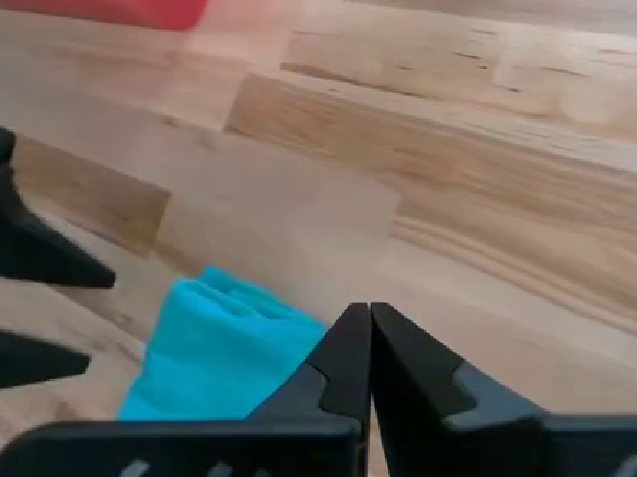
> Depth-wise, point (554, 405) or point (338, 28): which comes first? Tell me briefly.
point (554, 405)
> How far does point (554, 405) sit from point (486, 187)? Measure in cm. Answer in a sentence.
My estimate is 9.8 centimetres.
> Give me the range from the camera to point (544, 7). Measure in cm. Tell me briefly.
Approximately 21.8 centimetres.
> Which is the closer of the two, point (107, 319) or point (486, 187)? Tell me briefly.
Looks like point (486, 187).
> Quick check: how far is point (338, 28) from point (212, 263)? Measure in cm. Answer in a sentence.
That's roughly 15.1 centimetres.
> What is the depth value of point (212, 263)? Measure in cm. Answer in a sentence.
I'd estimate 26.6 centimetres.
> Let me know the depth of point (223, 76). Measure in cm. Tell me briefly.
Around 28.8 centimetres.
